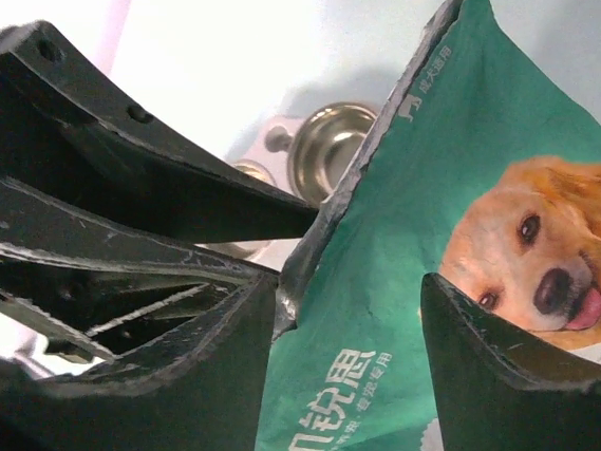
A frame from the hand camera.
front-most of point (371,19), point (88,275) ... point (88,275)
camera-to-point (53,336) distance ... 17.5 centimeters
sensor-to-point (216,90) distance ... 69.8 centimeters
